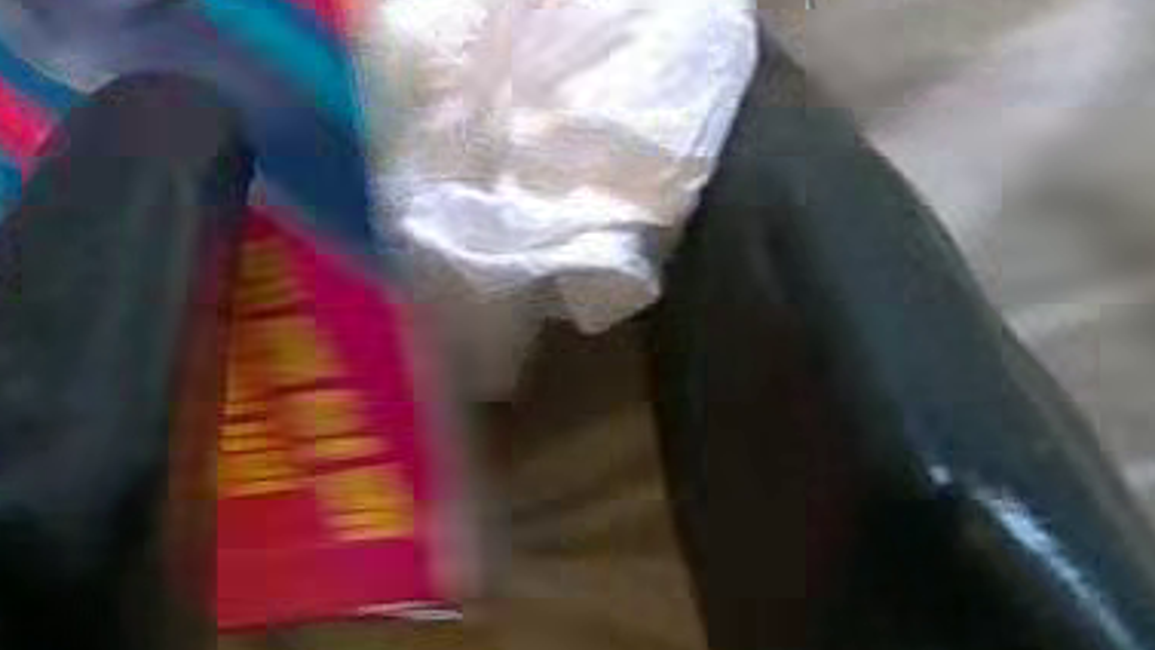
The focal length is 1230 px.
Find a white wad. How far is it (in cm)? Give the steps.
Location: (565, 105)
Edge pixels: (389, 212), (758, 54)
Apparent size = √((758 - 389)² + (212 - 54)²) = 401 px
Actual size ≈ 2.8 cm
Distance = focal length × actual size / apparent size = 1230 × 2.8 / 401 = 8.6 cm
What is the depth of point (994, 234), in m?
0.089
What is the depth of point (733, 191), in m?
0.071
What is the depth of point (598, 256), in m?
0.075
